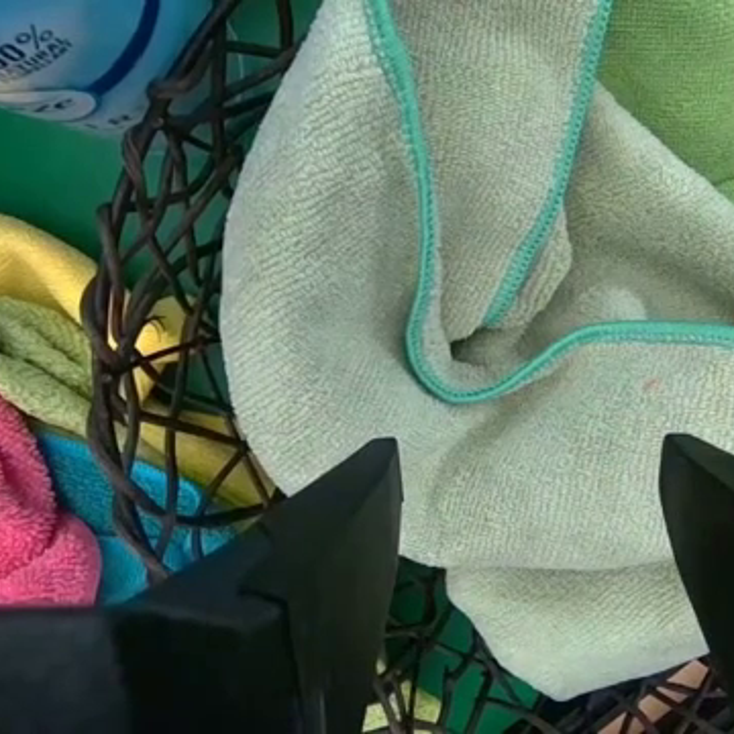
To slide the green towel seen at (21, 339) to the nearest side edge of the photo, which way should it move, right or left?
left

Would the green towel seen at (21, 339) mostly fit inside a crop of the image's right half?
no

